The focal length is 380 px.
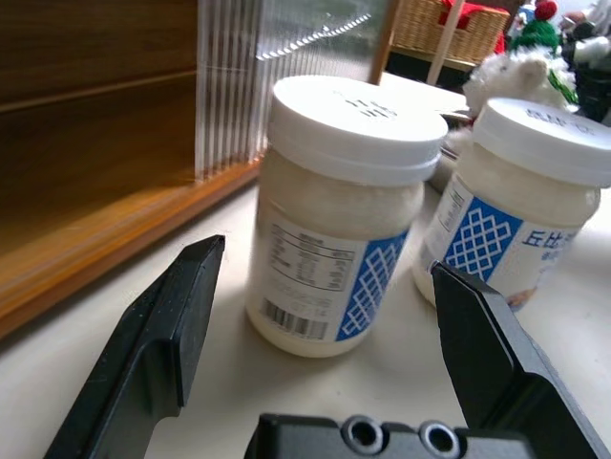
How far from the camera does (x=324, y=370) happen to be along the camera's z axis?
0.507 ft

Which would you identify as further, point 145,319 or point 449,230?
point 449,230

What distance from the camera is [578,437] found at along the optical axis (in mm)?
62

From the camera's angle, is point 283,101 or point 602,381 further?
point 602,381

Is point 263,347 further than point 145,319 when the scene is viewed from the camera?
Yes

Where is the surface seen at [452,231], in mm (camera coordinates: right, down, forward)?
(69, 0, 178)

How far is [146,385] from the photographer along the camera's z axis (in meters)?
0.068

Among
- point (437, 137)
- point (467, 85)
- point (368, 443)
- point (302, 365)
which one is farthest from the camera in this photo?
point (467, 85)

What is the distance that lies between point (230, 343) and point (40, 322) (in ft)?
0.253

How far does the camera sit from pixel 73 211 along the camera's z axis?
7.53 inches

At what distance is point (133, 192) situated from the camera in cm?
21.2

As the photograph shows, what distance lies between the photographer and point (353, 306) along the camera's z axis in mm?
143

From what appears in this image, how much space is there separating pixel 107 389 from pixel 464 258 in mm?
155

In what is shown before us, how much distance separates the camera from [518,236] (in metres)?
0.155

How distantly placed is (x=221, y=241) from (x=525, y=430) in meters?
0.089

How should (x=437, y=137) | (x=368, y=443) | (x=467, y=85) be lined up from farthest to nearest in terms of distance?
1. (x=467, y=85)
2. (x=437, y=137)
3. (x=368, y=443)

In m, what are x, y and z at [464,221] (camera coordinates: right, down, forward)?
(0.072, -0.004, 0.170)

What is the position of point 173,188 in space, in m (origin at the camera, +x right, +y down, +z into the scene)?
(-0.077, -0.025, 0.220)

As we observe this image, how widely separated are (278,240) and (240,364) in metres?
0.057

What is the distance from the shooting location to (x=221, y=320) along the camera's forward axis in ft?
0.551

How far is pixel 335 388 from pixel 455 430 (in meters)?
0.093

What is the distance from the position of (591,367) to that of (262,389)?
156 mm

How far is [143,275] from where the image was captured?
0.591ft
